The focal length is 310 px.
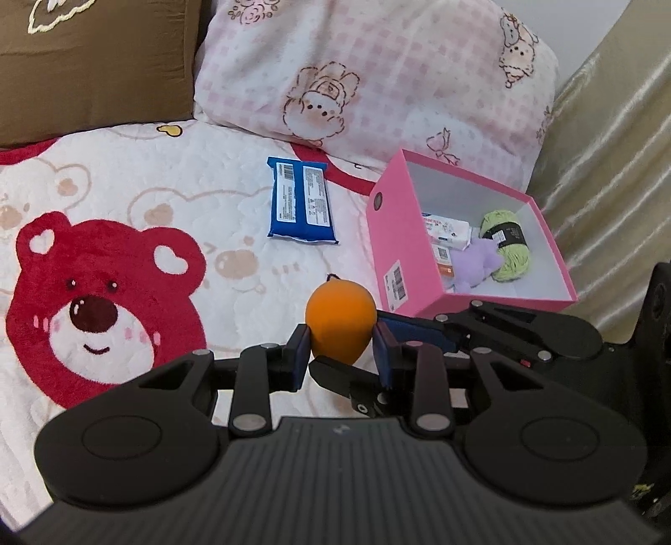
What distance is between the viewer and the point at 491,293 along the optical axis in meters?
0.45

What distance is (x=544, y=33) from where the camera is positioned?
498 millimetres

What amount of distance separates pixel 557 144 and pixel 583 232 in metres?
0.26

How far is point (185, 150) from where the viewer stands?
361mm

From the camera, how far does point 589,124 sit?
58.0 cm

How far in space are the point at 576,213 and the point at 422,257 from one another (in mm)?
703

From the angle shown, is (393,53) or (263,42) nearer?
(263,42)

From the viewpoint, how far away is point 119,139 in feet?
1.05

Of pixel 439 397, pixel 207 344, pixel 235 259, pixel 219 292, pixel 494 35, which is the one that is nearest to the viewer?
pixel 439 397

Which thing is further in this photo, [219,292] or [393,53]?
[393,53]

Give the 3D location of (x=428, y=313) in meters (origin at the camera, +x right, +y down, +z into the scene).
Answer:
(0.089, 0.055, 0.299)

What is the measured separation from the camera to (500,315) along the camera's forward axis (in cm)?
16.0

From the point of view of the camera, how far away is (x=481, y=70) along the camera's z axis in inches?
15.62

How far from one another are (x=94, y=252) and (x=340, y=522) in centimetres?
33.2

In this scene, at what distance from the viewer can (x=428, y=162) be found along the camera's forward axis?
1.270 ft

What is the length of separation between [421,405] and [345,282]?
3.90 inches

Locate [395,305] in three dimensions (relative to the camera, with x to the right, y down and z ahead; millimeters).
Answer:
(62, 51, 334)

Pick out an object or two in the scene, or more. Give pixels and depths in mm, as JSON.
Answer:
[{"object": "bed", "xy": [176, 234], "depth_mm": 307}, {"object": "orange ball", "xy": [339, 320], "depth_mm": 148}, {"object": "blue packet", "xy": [303, 201], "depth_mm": 376}, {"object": "pink box", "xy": [393, 234], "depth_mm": 356}]
